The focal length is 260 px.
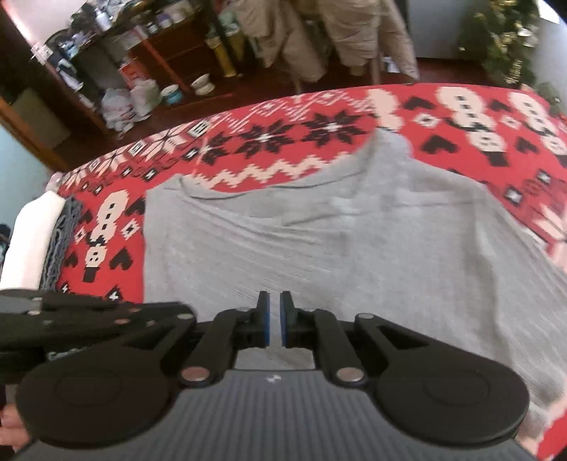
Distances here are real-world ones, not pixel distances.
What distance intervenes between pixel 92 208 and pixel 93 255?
10.0cm

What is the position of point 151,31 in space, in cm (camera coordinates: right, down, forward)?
(-74.6, -123.9, 112.8)

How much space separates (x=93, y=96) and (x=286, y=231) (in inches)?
86.20

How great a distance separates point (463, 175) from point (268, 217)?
7.73 inches

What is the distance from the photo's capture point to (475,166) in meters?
0.20

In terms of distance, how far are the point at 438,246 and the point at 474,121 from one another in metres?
0.19

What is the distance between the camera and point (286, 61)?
89.1 centimetres

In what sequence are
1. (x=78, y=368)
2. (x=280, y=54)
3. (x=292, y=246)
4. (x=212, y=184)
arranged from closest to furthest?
(x=78, y=368)
(x=292, y=246)
(x=212, y=184)
(x=280, y=54)

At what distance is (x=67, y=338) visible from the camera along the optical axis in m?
0.08

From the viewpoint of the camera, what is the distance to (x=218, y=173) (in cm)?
29.7

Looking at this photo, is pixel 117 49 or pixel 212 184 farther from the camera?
pixel 117 49

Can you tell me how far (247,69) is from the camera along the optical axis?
1.38m

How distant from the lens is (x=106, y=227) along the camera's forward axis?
12.71 inches

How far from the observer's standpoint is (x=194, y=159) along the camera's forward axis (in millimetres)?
324

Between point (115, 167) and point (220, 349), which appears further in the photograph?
point (115, 167)

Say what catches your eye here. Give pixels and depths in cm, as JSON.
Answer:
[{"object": "sweater", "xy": [337, 248], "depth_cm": 19.4}]

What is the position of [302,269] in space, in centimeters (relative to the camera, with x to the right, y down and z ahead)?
(2.3, 2.7, 19.7)

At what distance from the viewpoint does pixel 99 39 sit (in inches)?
44.97
